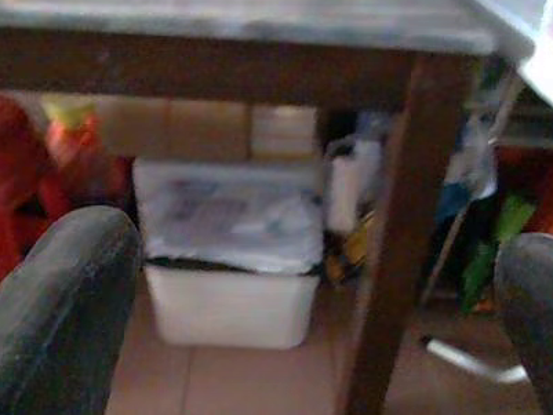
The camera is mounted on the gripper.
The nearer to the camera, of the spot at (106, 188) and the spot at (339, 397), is the spot at (339, 397).
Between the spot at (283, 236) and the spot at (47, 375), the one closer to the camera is the spot at (47, 375).
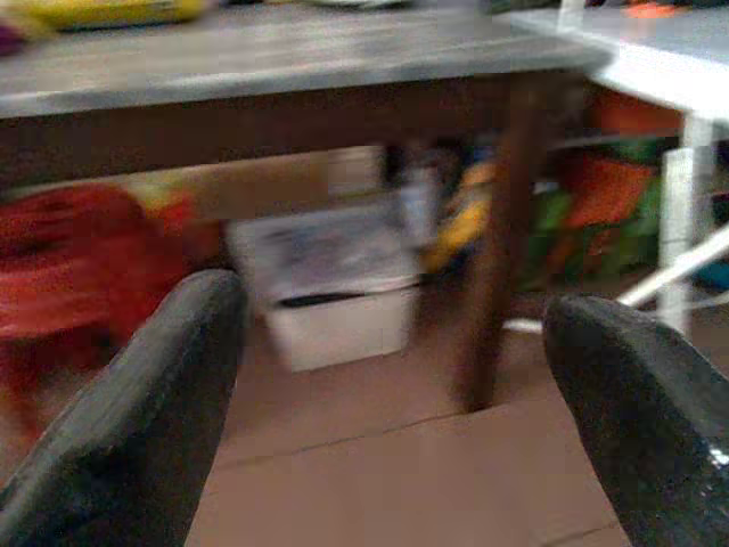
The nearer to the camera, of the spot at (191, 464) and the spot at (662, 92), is the spot at (191, 464).
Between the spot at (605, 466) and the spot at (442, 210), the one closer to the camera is the spot at (605, 466).
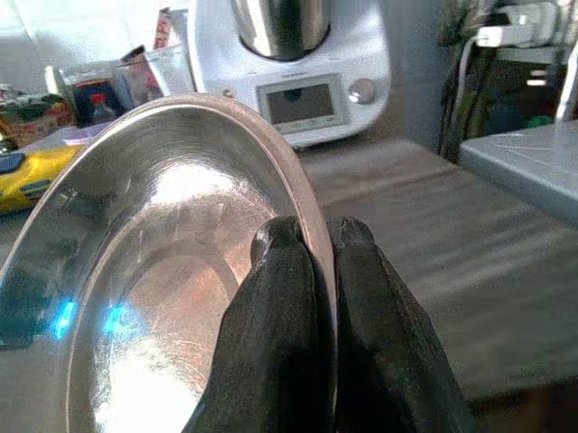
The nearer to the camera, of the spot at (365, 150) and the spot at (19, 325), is the spot at (19, 325).
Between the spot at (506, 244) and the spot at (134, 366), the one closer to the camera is the spot at (134, 366).
